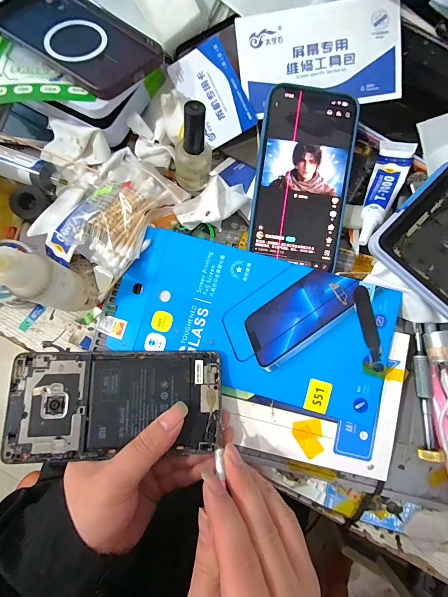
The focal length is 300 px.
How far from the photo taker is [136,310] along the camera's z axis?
0.261 m

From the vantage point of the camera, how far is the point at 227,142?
28.4 centimetres

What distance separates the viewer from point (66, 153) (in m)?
0.288

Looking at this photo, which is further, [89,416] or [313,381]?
[313,381]

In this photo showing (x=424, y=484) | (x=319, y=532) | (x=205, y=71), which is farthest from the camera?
(x=319, y=532)

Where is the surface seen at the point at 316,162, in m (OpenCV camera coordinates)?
(0.081, -0.119, 0.266)

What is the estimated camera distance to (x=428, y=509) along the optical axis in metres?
0.246

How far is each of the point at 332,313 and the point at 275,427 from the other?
4.16 inches

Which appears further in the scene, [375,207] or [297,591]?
[375,207]

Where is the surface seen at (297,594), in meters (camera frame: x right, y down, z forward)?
(0.043, 0.172, 0.177)

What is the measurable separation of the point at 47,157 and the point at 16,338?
17.1cm

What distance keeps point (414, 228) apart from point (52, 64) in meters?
0.338

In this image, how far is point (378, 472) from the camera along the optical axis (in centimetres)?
24.4

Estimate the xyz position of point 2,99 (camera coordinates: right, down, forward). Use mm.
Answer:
(-193, -173, 264)

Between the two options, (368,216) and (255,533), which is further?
(368,216)

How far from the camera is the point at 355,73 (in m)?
0.269

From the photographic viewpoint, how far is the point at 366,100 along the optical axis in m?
0.269

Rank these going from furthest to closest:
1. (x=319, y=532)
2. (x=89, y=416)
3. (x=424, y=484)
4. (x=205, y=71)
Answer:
(x=319, y=532)
(x=205, y=71)
(x=424, y=484)
(x=89, y=416)

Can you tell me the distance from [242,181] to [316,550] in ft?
3.442

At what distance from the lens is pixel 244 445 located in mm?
249

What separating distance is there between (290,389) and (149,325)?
5.03 inches

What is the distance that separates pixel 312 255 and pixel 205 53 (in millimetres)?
208

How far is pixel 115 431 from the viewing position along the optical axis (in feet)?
0.735
